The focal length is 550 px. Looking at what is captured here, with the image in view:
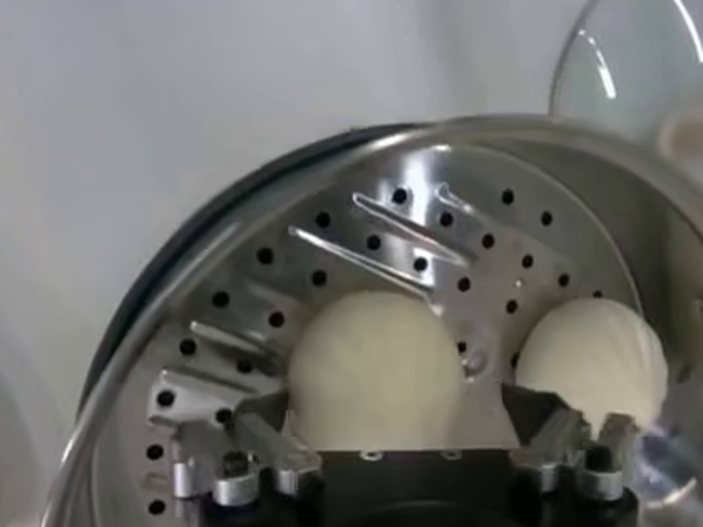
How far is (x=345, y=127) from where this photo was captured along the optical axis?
380 millimetres

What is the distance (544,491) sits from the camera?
0.469ft

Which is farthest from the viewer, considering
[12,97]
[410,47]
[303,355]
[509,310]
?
[410,47]

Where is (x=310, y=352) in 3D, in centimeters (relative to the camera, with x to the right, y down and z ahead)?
(-1.6, 3.6, 22.2)

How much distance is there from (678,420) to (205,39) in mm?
352

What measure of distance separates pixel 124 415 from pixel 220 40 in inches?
9.36

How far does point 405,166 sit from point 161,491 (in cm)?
17.1

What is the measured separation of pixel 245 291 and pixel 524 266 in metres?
0.14

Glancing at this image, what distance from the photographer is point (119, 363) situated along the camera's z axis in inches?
6.35

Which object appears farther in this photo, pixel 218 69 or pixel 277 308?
pixel 218 69

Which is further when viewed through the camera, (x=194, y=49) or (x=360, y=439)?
(x=194, y=49)

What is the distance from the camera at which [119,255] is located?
1.146ft

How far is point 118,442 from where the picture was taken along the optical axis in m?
0.22

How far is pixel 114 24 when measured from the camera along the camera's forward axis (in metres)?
0.33

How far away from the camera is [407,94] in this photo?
390 mm

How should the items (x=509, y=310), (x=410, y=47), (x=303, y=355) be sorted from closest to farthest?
(x=303, y=355) → (x=509, y=310) → (x=410, y=47)

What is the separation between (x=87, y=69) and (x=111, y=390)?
23.8 centimetres

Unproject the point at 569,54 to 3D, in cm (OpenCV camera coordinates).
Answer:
(17.0, -16.3, 42.4)

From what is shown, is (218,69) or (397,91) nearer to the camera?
(218,69)

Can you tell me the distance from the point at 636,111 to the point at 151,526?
45.5 cm

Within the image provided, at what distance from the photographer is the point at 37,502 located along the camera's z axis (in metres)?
0.36

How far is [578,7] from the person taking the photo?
0.42 m

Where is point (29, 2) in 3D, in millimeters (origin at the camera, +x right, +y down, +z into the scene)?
(-181, -146, 316)
